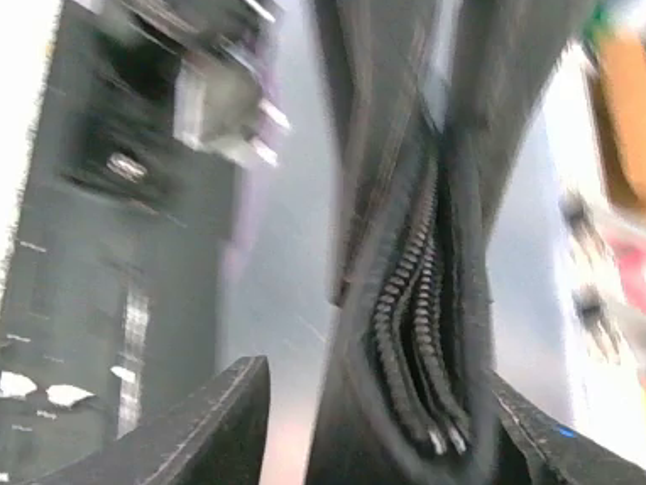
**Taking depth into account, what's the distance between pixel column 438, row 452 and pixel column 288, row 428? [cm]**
~37.6cm

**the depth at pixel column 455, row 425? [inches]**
~2.5in

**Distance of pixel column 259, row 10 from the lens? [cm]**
~37.6cm

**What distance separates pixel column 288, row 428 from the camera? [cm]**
~42.3cm

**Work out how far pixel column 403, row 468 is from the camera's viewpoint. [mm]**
~62mm

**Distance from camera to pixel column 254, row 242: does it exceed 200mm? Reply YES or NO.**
YES

